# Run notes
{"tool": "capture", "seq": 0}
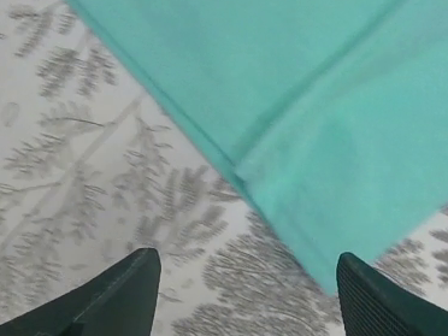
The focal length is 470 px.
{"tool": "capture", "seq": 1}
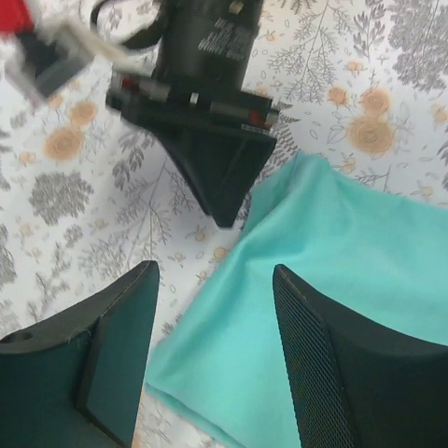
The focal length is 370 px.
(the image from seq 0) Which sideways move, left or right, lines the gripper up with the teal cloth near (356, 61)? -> right
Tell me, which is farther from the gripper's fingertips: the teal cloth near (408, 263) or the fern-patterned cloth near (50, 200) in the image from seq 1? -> fern-patterned cloth
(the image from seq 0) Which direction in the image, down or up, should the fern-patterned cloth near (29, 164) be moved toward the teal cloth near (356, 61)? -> up
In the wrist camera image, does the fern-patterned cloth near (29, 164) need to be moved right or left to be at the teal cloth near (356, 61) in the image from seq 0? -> right
